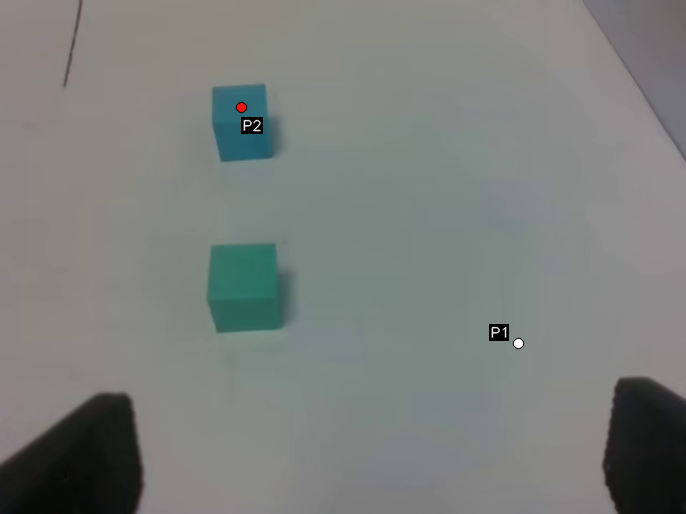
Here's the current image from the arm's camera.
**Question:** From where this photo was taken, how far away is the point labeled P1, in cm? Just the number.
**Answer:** 41.2

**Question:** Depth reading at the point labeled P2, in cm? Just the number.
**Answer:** 48.1

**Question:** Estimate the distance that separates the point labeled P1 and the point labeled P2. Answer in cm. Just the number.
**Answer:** 25.6

